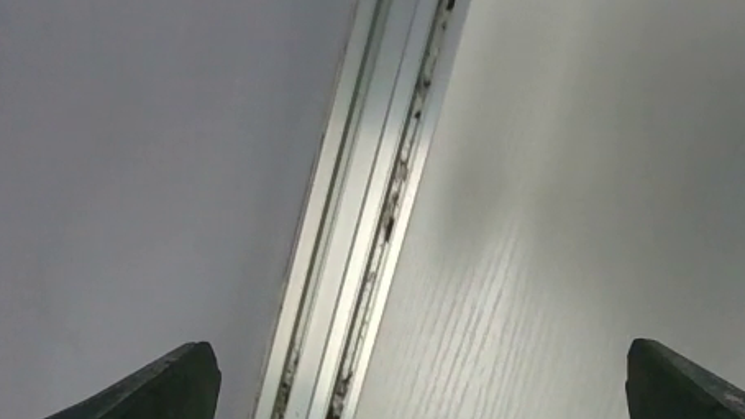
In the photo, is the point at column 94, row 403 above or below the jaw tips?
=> below
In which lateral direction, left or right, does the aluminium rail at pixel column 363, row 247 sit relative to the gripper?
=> left
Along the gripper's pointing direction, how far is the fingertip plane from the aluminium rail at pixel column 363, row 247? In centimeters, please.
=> about 15.9cm
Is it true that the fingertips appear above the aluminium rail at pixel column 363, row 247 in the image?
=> no
